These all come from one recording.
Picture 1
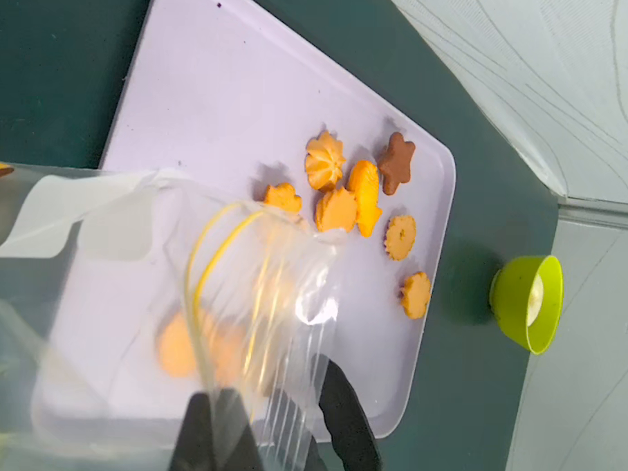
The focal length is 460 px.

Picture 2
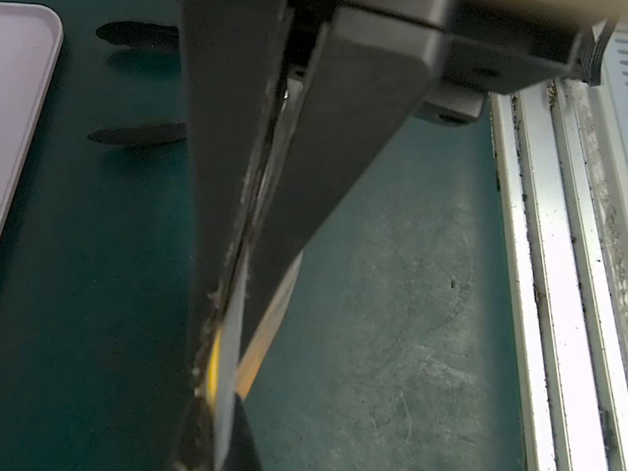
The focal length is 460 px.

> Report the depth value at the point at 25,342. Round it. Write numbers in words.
Twenty-nine centimetres
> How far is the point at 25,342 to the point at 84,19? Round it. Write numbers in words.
Twenty-seven centimetres
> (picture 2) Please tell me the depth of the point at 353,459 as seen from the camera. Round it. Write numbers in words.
Thirty-one centimetres
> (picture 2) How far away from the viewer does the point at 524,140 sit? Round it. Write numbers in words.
Forty centimetres
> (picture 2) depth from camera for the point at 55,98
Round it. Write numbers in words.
Thirty-five centimetres
